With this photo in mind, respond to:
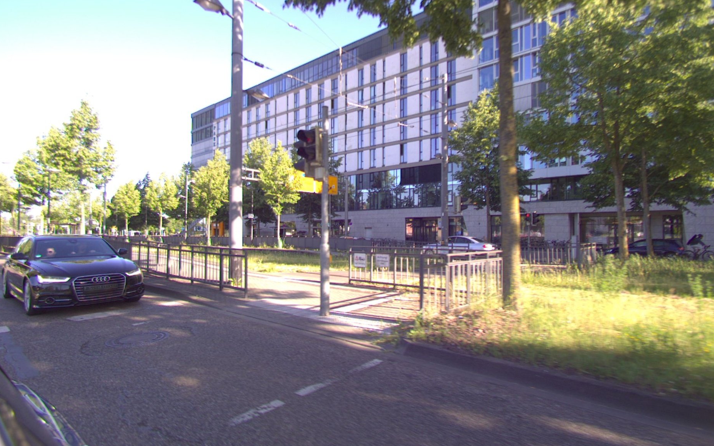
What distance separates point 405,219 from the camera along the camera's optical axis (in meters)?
49.8

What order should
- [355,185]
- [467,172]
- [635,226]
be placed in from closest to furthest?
[467,172], [635,226], [355,185]

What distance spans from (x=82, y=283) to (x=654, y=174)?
29.2 m

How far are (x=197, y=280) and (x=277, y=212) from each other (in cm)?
1715

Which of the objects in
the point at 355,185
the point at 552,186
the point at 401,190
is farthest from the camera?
the point at 355,185

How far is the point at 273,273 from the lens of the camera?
41.1ft

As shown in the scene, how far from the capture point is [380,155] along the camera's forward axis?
52.3 m

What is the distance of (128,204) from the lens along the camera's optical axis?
45270 millimetres

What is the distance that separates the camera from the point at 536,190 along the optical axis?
1153 inches

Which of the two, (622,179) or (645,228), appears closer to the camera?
(622,179)

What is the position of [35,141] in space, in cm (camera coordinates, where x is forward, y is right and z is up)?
(2441, -2052, 508)

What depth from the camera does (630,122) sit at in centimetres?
1369

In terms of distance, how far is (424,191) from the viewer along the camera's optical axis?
48.4m

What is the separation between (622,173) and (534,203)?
15.3 metres

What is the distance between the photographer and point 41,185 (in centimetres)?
2378

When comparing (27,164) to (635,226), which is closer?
(27,164)

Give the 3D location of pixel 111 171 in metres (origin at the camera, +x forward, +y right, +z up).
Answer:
(18.55, -11.90, 2.41)

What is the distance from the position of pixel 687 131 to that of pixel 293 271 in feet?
43.7

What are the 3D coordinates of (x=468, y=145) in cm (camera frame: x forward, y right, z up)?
(2746, 797, 534)

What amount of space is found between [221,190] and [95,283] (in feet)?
85.9

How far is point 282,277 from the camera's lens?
11.0 metres

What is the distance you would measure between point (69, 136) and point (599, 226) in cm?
4534

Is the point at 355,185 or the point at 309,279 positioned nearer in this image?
the point at 309,279
